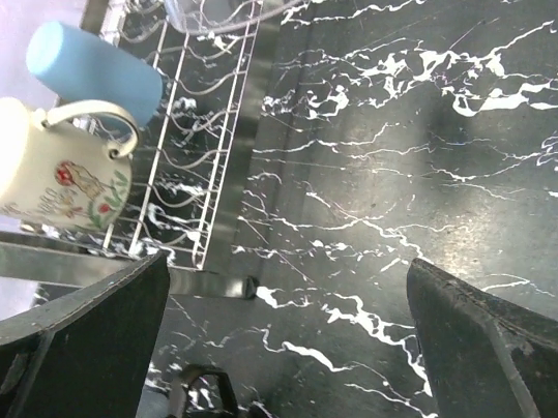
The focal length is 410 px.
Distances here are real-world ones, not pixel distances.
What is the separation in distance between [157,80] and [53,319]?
387 mm

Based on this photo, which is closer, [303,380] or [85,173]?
[303,380]

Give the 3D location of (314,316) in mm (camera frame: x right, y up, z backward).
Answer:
(30, -90, -339)

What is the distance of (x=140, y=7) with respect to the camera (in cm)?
57.6

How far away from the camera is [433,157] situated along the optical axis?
1.047 feet

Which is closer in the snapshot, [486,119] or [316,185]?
[486,119]

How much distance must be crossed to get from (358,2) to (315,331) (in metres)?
0.309

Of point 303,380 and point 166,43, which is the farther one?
point 166,43

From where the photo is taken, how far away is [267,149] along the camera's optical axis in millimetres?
405

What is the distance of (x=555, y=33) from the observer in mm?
293

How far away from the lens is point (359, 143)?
35.5cm

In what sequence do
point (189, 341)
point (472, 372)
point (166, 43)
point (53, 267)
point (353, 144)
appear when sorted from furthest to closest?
point (166, 43) → point (189, 341) → point (353, 144) → point (53, 267) → point (472, 372)

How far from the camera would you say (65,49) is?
1.162 ft

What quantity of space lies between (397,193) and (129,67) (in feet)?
0.928

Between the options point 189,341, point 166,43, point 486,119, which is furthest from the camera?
point 166,43

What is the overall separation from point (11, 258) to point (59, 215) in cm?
15.8

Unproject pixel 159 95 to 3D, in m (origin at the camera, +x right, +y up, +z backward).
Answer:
(-0.124, 0.119, -0.430)

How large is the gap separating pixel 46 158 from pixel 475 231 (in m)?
0.351

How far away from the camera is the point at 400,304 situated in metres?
0.306

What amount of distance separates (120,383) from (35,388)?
38 mm

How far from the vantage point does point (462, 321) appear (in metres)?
0.098

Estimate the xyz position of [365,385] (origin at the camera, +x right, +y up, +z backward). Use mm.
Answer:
(67, -135, -305)

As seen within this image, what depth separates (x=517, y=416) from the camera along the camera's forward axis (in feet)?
0.239
